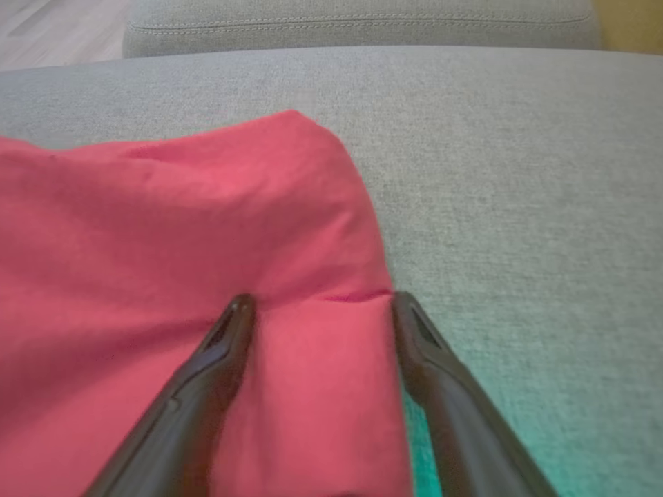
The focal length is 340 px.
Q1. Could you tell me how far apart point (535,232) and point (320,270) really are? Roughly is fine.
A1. Roughly 8 cm

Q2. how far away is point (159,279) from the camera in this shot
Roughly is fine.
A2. Roughly 10 cm

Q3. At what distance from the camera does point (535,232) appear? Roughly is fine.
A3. Roughly 12 cm

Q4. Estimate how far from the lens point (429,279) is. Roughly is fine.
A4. Roughly 11 cm

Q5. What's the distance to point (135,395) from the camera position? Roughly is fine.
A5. Roughly 8 cm

